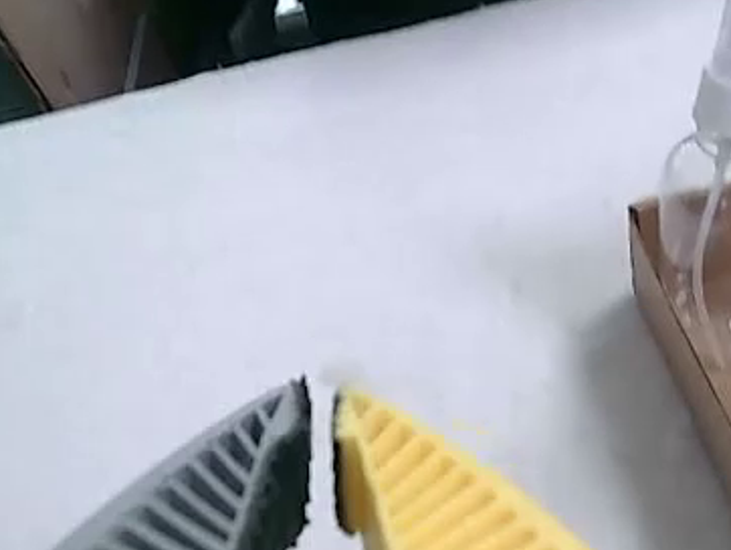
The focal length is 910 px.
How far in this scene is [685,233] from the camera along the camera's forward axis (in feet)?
0.982

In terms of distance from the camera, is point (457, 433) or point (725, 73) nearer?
point (725, 73)

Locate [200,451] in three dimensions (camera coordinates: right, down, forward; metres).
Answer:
(-0.020, 0.021, 0.111)

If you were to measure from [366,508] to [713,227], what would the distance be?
21.8 cm

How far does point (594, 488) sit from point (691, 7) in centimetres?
27.8

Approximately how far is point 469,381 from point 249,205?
0.160 metres

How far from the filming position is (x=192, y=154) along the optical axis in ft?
1.634

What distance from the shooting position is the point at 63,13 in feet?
4.171

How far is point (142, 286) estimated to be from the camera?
1.451 ft

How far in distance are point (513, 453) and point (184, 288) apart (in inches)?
7.10

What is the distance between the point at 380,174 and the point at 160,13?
1275 millimetres

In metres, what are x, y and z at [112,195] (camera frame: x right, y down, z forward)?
(-0.137, -0.043, 0.494)

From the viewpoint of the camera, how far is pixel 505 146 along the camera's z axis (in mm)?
441

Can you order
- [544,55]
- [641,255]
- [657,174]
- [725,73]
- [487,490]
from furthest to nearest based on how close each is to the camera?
[544,55] → [657,174] → [641,255] → [725,73] → [487,490]

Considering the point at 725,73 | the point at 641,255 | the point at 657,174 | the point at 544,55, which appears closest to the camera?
the point at 725,73

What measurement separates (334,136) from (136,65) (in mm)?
1086

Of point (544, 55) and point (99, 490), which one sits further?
point (544, 55)

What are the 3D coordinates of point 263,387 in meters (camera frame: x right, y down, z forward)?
(-0.042, 0.047, 0.385)

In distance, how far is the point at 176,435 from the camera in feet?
1.250

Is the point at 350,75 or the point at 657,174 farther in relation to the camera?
the point at 350,75

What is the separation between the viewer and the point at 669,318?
12.35 inches

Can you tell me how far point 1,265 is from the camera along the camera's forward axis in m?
0.478

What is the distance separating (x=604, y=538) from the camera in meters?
0.310
